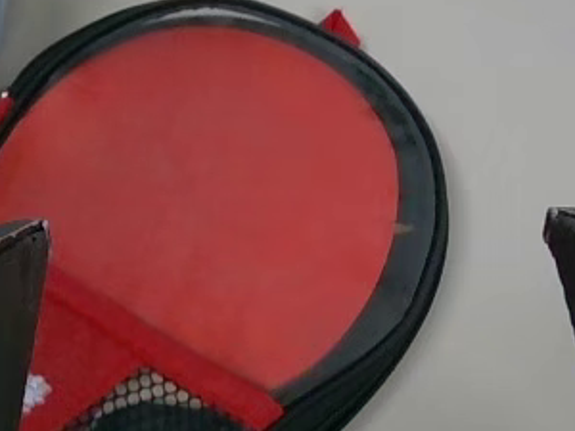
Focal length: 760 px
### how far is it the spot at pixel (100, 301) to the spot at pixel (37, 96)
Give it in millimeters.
The straight-line distance between the spot at pixel (100, 301) and the spot at pixel (37, 96) is 87 millimeters.

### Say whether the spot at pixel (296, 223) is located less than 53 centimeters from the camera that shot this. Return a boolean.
true

